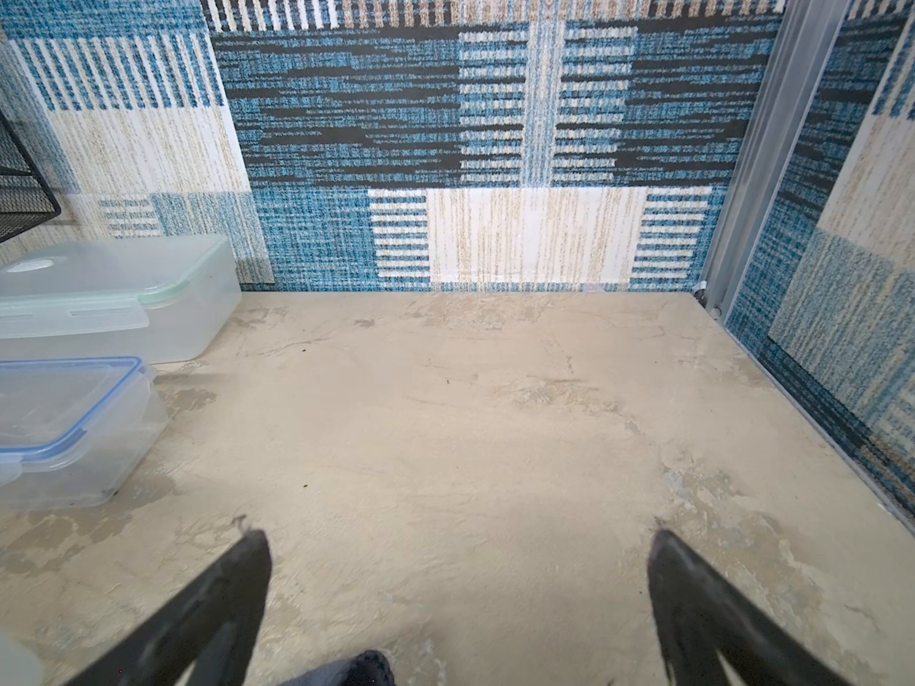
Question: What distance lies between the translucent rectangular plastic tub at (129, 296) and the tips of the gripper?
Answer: Approx. 367 millimetres

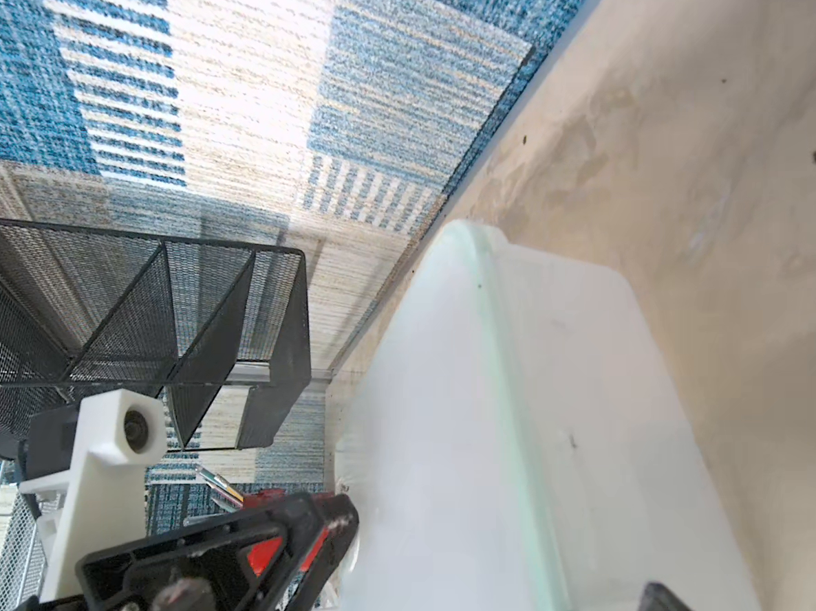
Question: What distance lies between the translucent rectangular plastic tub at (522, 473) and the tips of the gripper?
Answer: Approx. 38 millimetres

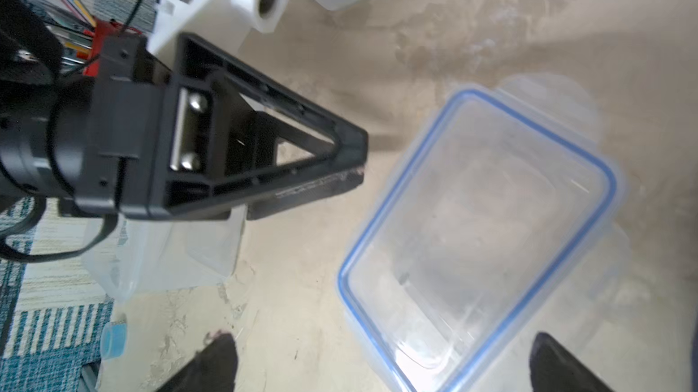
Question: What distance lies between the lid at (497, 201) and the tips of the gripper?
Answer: Approx. 127 millimetres

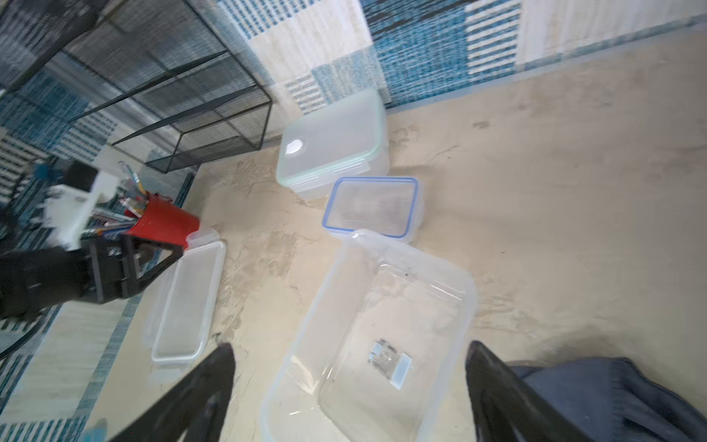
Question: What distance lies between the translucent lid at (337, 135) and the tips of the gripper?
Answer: Approx. 364 millimetres

